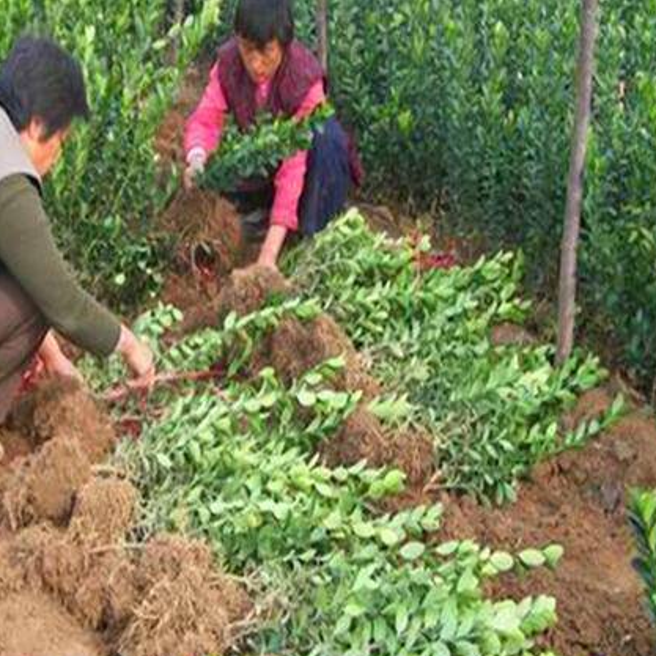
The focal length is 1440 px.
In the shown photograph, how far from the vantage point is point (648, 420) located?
4289 mm

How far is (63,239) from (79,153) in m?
0.34

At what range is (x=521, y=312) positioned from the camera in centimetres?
434

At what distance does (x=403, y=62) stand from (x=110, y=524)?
2.99 metres

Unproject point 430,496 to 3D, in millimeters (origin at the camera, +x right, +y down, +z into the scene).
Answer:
(267, 441, 3786)

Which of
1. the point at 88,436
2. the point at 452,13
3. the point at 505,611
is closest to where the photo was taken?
the point at 505,611

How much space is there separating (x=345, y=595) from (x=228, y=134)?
2137mm

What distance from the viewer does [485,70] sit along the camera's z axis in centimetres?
538

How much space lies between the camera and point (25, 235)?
3407 millimetres

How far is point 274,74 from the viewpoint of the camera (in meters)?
4.80

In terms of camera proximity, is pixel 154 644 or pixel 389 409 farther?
pixel 389 409

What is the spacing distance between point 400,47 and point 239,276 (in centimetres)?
193

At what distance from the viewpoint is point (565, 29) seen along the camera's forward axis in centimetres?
544

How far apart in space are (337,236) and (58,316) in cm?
128

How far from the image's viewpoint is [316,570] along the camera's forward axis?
126 inches

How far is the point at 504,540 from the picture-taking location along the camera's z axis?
366cm

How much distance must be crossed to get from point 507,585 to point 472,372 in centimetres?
65

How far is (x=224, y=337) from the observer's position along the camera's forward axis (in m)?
4.02

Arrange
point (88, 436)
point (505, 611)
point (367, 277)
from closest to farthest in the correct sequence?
point (505, 611), point (88, 436), point (367, 277)

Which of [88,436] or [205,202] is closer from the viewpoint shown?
[88,436]

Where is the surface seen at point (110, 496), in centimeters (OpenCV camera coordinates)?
(-51, 40, 335)

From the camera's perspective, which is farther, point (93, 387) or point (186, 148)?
point (186, 148)

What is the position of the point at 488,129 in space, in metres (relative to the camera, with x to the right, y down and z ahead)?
(0.56, -0.69, 5.09)
